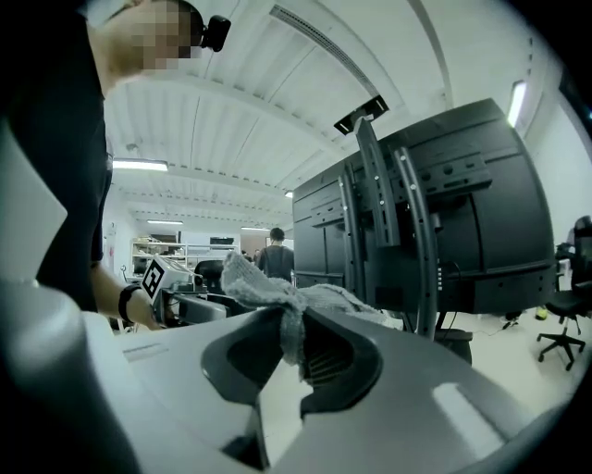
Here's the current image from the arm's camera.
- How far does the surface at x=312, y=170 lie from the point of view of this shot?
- approx. 261.9cm
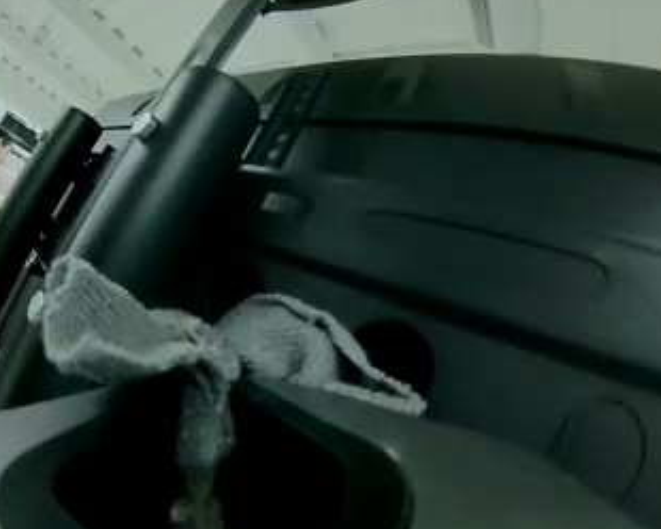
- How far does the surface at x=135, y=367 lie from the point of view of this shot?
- approx. 7.6cm
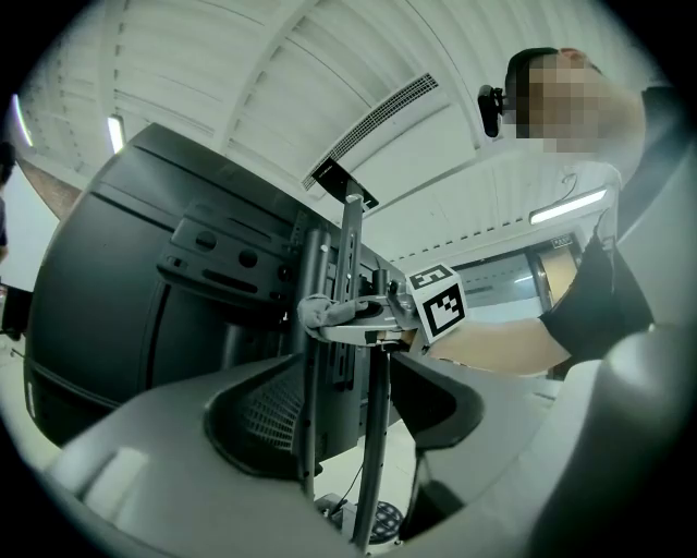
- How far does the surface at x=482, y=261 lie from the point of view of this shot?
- approx. 259.6cm
